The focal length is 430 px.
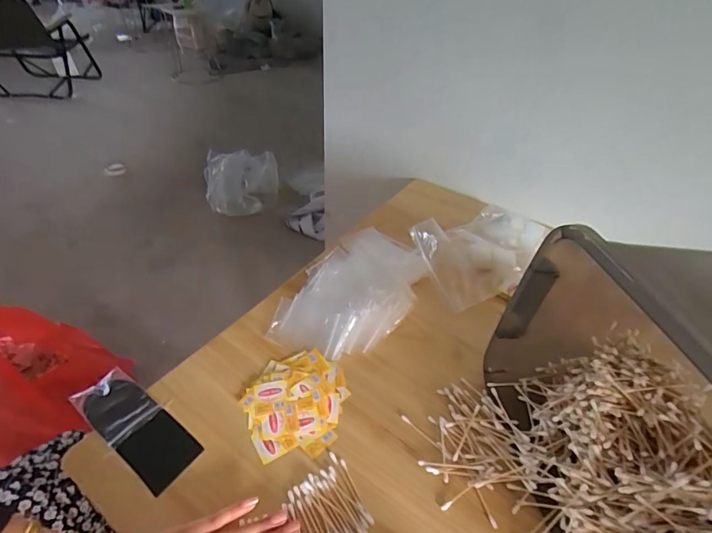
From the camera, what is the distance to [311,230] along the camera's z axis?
155.8 cm

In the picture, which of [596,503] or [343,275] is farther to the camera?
[343,275]

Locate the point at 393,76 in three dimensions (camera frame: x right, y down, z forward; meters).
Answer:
(0.068, -0.347, 0.783)

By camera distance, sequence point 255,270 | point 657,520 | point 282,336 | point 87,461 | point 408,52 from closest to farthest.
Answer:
point 657,520 → point 87,461 → point 282,336 → point 408,52 → point 255,270

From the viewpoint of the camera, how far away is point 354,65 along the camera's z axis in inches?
30.34

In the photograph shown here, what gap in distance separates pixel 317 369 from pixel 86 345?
0.670 meters

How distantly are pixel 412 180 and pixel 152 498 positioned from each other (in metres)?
0.706

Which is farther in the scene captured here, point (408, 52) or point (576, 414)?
point (408, 52)

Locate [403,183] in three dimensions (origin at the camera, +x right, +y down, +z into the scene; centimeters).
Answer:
(10.4, -18.4, 94.7)

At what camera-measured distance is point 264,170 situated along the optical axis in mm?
1695

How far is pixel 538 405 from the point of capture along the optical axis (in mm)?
501

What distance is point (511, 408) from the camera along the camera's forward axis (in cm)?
51.1

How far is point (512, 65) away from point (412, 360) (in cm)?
53.3

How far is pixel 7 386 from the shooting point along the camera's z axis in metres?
0.809

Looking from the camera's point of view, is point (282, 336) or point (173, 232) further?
point (173, 232)

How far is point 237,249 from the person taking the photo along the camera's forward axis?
1567 millimetres

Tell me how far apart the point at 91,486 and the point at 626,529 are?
20.80 inches

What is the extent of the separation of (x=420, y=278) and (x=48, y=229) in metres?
1.650

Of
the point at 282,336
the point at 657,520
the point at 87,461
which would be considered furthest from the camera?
the point at 282,336

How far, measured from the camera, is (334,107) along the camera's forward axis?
2.800 ft

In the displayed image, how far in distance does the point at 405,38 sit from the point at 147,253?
4.252 ft

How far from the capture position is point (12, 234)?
65.48 inches

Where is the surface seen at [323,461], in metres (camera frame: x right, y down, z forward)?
(-0.035, 0.214, 0.468)
